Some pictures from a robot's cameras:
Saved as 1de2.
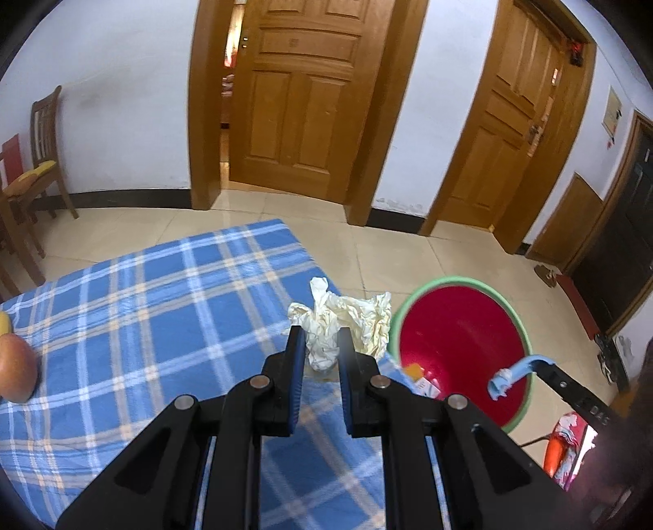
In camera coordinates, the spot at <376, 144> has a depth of 1.056 meters.
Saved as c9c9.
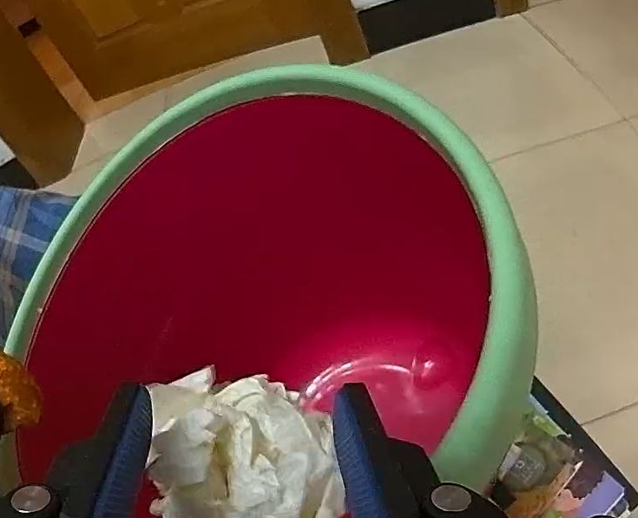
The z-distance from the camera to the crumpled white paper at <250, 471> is 0.135 meters.
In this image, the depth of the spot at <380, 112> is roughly 0.226 meters.
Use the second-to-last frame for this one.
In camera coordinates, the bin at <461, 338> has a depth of 0.407 meters.
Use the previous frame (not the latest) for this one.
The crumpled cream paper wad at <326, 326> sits 0.120 meters from the camera.
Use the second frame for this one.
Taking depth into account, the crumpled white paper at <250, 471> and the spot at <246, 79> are 0.191 meters apart.
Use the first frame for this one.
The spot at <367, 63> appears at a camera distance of 0.926 meters.
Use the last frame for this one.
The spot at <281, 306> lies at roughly 0.382 meters from the camera.
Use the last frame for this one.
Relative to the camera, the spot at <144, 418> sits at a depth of 0.111 meters.
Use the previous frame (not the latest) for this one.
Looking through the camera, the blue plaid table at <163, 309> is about 0.217 meters away.
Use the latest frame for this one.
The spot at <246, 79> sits 0.256 meters from the camera.
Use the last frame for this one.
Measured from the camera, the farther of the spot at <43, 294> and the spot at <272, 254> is the spot at <272, 254>.
